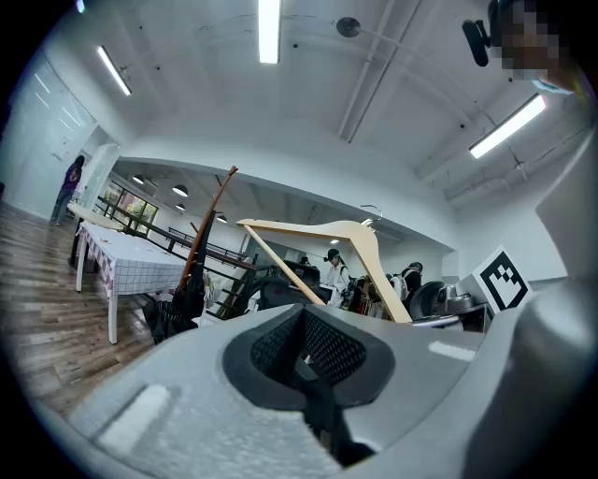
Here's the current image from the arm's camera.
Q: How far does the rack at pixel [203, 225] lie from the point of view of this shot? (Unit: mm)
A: 864 mm.
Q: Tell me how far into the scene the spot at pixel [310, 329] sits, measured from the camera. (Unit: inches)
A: 3.7 in.
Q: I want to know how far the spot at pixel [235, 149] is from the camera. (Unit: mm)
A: 1980 mm.
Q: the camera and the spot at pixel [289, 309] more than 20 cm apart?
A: No.
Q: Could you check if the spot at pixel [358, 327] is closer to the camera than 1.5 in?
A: No.
